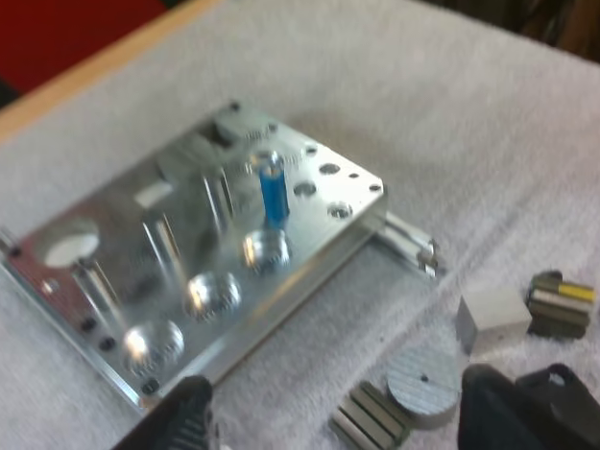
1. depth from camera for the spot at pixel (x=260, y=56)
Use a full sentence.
The depth of the spot at pixel (x=260, y=56) is 66.8 cm.
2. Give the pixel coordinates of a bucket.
This image doesn't seem to have a bucket in it.
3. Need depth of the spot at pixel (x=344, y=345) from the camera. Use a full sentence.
Relative to the camera, the spot at pixel (x=344, y=345) sits at a depth of 42.3 cm.
